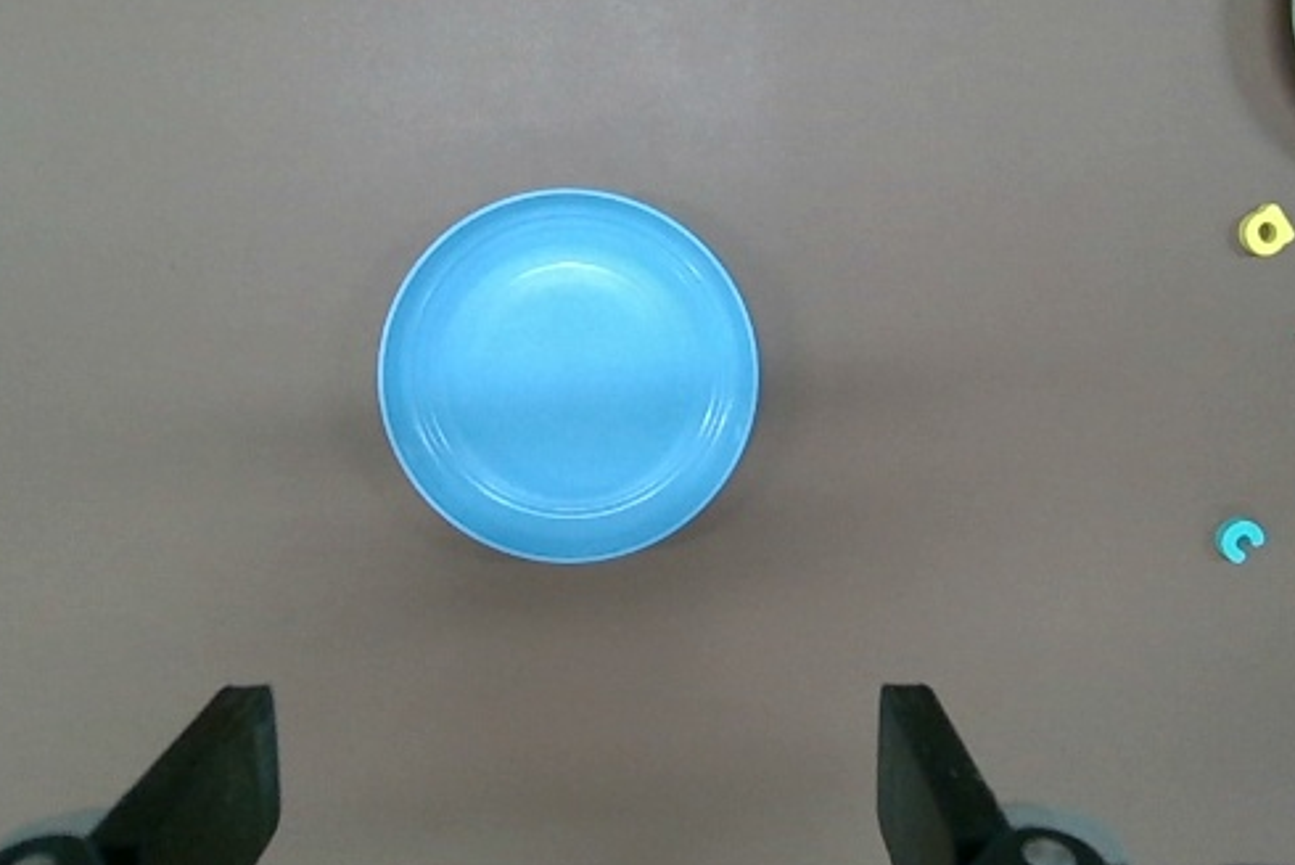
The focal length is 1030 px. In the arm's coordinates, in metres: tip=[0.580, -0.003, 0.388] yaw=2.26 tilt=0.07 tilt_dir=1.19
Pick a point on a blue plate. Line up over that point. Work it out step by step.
Blue plate: pixel (569, 363)
Going straight down, the gripper lands at: (602, 330)
Offset right in the image ≈ -0.017 m
Offset up in the image ≈ -0.018 m
Image right, in the arm's axes = (cos(yaw), sin(yaw)) = (cos(2.26), sin(2.26)) = (-0.636, 0.772)
Image up, in the arm's axes = (-sin(yaw), cos(yaw)) = (-0.772, -0.636)
Move = offset right × image right + offset up × image up = -0.017 × (-0.636, 0.772) + (-0.018) × (-0.772, -0.636) = (0.025, -0.002) m
New position = tip + move = (0.580, -0.003) + (0.025, -0.002) = (0.605, -0.005) m
Length of the move = √(0.025² + (-0.002)²) = 0.025 m
Lined up to begin with (within 0.02 m)? 0.025 ≥ 0.02, so no
